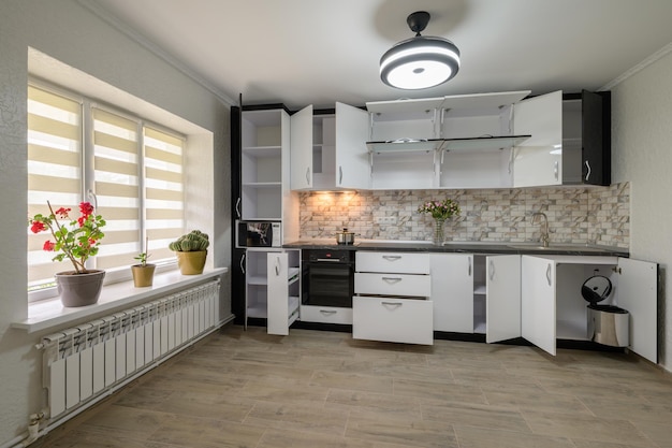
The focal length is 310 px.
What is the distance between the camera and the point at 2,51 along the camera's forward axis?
1.40 metres

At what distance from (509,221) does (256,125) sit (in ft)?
9.68

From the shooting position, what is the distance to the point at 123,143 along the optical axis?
91.0 inches

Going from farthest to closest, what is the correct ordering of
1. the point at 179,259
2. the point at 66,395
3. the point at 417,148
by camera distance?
the point at 417,148, the point at 179,259, the point at 66,395

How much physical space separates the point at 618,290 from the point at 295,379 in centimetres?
277

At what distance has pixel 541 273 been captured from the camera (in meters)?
2.53

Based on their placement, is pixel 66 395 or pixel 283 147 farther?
pixel 283 147

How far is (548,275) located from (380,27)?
2.23 metres

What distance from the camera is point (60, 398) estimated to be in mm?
1575

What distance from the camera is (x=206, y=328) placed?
279 cm

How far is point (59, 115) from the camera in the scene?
1878 millimetres

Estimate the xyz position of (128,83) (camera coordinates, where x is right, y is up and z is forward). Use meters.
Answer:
(-1.37, 0.92, 2.03)

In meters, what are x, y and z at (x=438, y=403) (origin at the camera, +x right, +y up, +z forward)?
(0.64, -1.11, 1.92)

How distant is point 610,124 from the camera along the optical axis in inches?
110

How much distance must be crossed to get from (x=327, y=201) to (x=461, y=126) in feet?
5.36

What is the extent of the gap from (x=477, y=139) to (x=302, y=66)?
5.34 ft

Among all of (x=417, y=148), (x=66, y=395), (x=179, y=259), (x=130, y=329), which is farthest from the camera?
(x=417, y=148)

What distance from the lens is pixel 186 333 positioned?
2512 mm

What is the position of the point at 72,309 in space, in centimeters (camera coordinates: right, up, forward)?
(-139, -45, 163)

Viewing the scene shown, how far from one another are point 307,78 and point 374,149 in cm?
93

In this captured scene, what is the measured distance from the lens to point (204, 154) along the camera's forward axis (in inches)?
118

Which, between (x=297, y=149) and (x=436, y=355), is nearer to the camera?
(x=436, y=355)

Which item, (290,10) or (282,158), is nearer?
(290,10)
